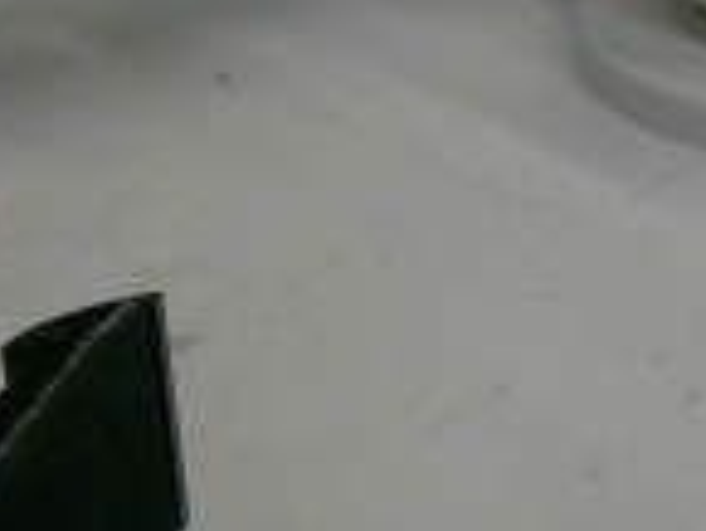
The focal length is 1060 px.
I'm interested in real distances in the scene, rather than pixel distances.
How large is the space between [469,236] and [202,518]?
0.109m

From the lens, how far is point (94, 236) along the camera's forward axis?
1.036 feet

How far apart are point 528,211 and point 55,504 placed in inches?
8.95

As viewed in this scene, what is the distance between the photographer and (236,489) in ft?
0.745

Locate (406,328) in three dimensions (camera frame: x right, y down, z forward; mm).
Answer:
(14, 16, 260)

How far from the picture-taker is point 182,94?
38.1cm

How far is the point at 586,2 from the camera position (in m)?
0.363

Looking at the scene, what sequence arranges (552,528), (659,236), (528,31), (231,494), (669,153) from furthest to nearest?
1. (528,31)
2. (669,153)
3. (659,236)
4. (231,494)
5. (552,528)

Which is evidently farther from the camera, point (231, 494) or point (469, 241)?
point (469, 241)

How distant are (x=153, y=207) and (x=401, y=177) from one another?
7.4 cm

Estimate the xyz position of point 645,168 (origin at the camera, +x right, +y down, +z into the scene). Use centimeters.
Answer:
(8.6, -2.9, 30.3)

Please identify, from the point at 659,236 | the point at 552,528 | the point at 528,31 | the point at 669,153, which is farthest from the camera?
the point at 528,31

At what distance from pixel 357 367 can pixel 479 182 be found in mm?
83

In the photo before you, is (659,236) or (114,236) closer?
(659,236)

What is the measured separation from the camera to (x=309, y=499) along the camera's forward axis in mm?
222

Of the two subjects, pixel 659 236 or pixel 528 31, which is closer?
pixel 659 236

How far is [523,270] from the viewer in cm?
27.2

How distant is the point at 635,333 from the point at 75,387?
184mm

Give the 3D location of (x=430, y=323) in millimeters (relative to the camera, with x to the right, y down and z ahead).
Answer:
(20, 15, 261)

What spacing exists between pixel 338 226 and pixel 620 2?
13.8 centimetres

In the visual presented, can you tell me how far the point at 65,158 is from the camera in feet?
1.167

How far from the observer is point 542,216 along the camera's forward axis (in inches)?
11.45

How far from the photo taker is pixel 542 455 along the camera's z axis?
0.219 meters
